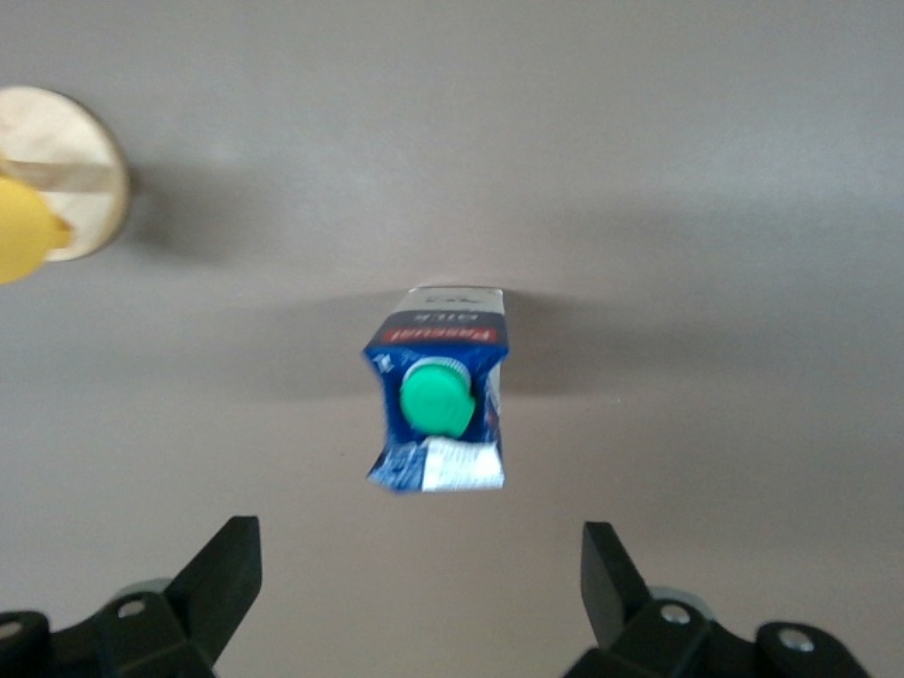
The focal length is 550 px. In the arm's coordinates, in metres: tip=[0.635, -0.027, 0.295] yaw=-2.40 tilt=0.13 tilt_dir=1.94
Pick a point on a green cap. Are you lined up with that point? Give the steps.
Green cap: pixel (438, 403)
Spot straight below the gripper: (444, 435)
Gap right in the picture ≈ -0.001 m
Gap up in the picture ≈ 0.016 m
Picture right, in the arm's axes = (cos(yaw), sin(yaw)) = (cos(-2.40), sin(-2.40)) = (-0.737, -0.675)
Picture up, in the arm's axes = (-sin(yaw), cos(yaw)) = (0.675, -0.737)
Move = gap right * picture right + gap up * picture up = -0.001 * (-0.737, -0.675) + 0.016 * (0.675, -0.737) = (0.012, -0.011) m
New position = tip + move = (0.635, -0.027) + (0.012, -0.011) = (0.647, -0.038) m
Length of the move = sqrt(0.012^2 + (-0.011)^2) = 0.016 m
Lined up (within 0.02 m)? 0.016 < 0.02, so yes
